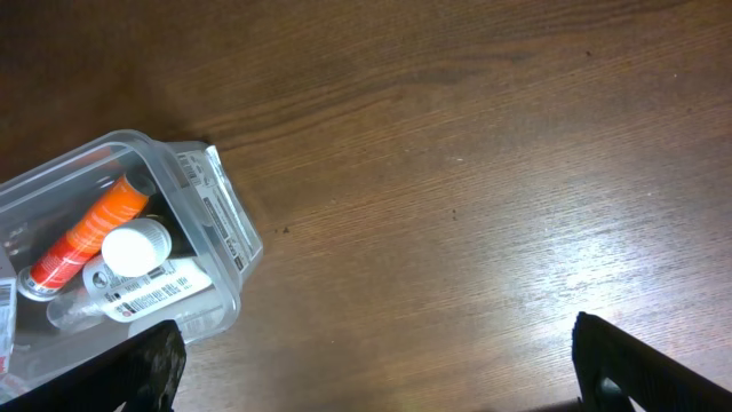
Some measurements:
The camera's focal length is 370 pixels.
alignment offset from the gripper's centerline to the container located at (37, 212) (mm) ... left 289, down 70
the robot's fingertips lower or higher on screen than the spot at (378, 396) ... higher
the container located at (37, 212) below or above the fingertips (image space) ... above
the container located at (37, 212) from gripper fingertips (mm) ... 369
